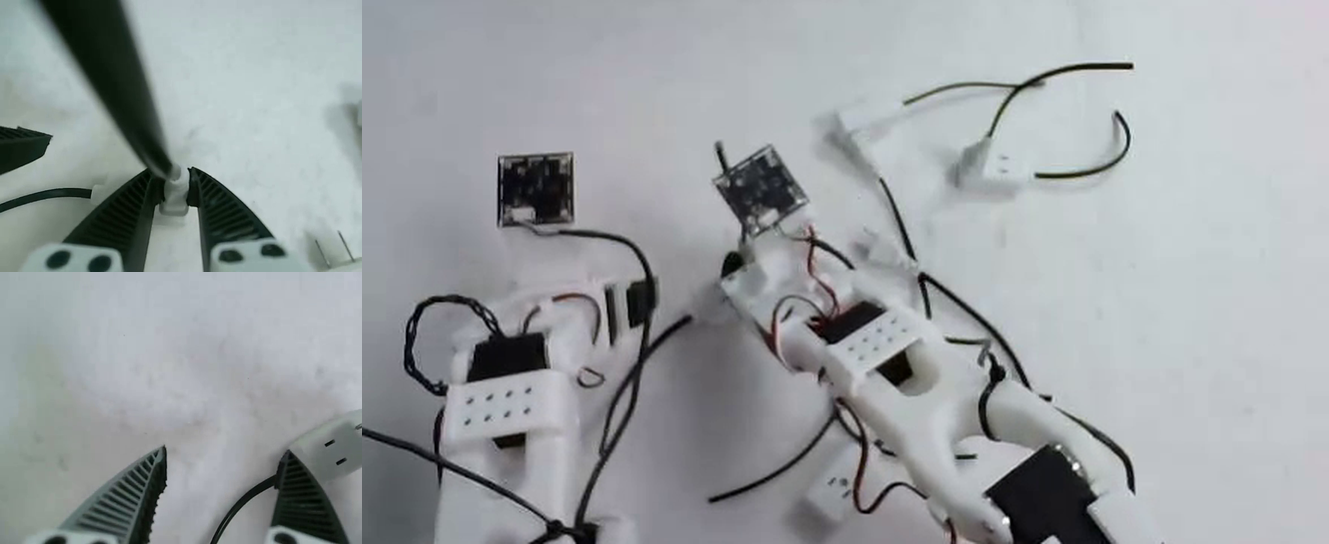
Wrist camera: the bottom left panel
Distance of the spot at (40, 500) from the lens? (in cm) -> approximately 17.3 cm
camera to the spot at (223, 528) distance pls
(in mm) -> approximately 161 mm
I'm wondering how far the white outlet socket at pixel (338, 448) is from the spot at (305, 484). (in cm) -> approximately 6.9 cm
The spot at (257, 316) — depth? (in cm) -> approximately 18.6 cm
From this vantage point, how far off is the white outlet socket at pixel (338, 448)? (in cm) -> approximately 15.0 cm
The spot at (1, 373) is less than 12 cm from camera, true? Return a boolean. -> false
